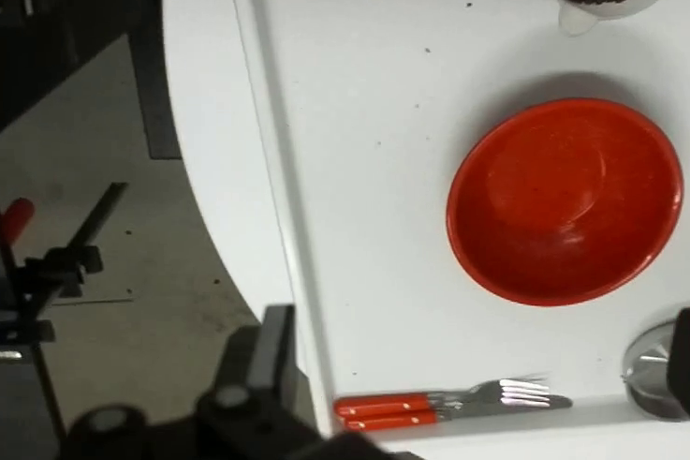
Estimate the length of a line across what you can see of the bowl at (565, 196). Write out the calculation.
Actual size ≈ 16.3 cm
Edges: (449, 240), (678, 164)
Apparent size = √((678 - 449)² + (240 - 164)²) = 241 px
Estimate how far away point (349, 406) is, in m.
0.65
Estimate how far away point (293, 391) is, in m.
0.14
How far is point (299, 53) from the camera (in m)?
0.49
